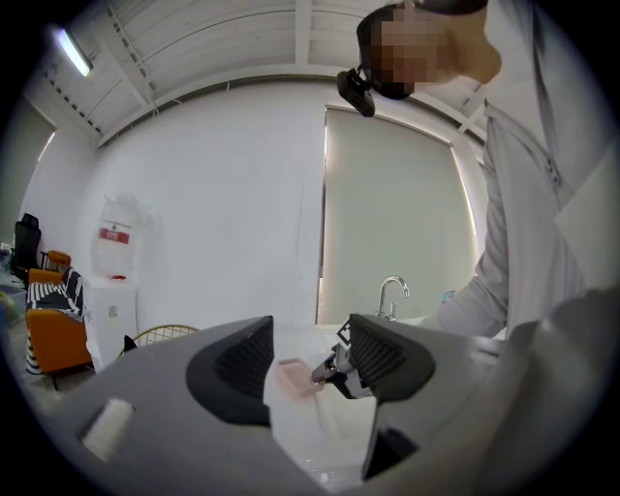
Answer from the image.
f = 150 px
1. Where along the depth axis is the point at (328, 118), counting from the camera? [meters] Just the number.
1.059
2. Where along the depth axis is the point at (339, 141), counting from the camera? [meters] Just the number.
1.004
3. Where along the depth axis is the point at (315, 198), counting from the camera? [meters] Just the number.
0.703
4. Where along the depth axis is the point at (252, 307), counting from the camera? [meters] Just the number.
0.574
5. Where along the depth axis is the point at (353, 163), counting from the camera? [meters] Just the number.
0.969
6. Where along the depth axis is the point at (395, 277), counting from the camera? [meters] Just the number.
0.503
